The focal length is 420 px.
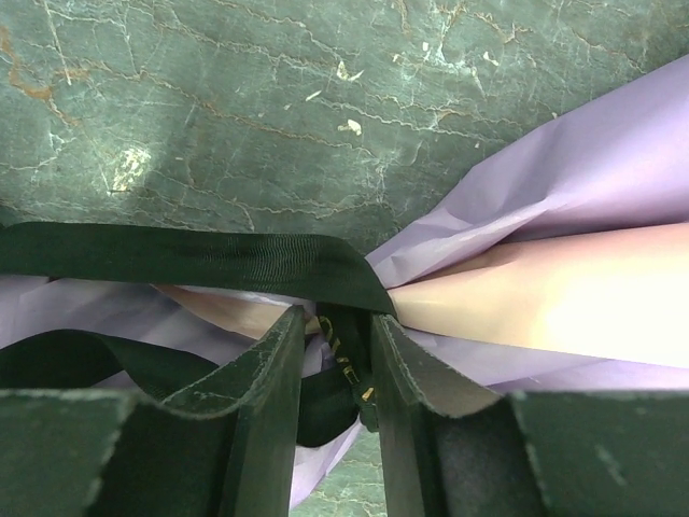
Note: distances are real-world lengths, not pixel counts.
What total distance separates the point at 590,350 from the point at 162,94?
0.207 meters

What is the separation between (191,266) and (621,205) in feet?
0.553

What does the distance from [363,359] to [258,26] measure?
0.150 meters

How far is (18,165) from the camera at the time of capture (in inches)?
6.92

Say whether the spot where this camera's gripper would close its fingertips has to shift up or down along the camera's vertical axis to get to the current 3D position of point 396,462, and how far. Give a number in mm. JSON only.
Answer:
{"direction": "down", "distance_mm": 19}

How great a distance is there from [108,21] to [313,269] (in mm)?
137

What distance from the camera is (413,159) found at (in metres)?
0.205

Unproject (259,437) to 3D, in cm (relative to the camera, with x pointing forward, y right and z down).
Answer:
(6.7, -1.3, 2.9)

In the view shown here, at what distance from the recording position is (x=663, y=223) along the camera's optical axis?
16.5 centimetres

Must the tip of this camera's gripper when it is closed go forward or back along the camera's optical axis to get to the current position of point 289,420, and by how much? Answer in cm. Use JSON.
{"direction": "back", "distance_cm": 4.7}

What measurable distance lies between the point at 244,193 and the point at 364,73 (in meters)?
0.079

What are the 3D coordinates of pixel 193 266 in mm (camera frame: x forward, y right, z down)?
(162, -57, 3)

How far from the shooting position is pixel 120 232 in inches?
6.74

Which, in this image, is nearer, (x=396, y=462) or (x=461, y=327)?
(x=396, y=462)

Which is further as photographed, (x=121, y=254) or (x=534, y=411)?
(x=121, y=254)

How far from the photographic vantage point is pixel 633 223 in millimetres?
167

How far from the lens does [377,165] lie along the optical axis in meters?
0.202

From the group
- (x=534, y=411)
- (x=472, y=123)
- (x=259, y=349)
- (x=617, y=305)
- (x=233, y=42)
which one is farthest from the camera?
(x=472, y=123)

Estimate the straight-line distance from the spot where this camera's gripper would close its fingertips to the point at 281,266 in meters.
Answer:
0.029

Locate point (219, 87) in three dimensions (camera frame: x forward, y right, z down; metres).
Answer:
(0.185, -0.055, -0.076)

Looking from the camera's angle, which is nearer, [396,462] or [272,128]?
[396,462]

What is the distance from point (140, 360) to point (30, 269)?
0.051m

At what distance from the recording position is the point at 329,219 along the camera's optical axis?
0.661ft

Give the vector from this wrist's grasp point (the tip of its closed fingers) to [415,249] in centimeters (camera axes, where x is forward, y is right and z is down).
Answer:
(1.5, 3.0, -2.5)

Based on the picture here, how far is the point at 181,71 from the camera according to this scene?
0.182 m

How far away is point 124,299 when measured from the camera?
17.2 centimetres

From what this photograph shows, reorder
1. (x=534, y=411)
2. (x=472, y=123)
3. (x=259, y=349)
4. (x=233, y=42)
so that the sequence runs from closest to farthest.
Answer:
(x=534, y=411) → (x=259, y=349) → (x=233, y=42) → (x=472, y=123)
